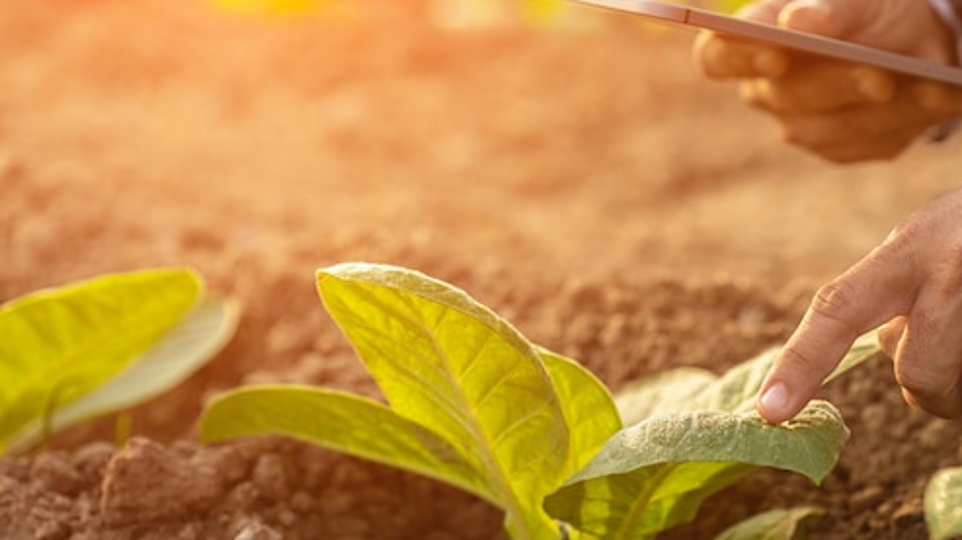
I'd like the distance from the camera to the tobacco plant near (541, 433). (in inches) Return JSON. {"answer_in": 33.6}
